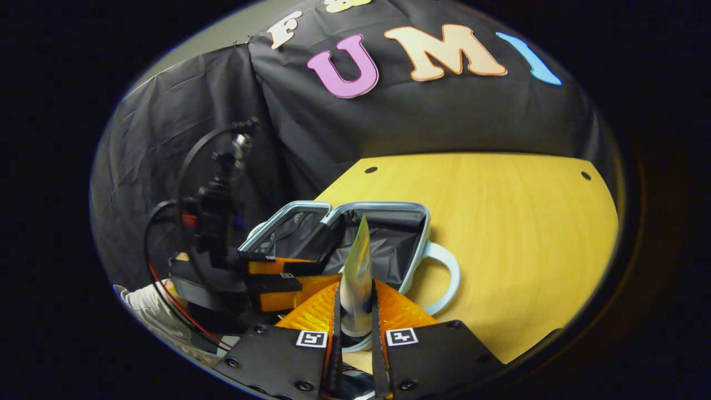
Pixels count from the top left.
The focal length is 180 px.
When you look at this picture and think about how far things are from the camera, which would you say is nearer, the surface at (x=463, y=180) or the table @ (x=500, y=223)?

The table @ (x=500, y=223)

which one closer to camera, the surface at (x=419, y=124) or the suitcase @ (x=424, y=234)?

The suitcase @ (x=424, y=234)

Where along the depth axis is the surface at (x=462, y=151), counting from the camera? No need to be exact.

58 centimetres

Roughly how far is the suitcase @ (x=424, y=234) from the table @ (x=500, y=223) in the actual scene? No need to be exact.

21 centimetres

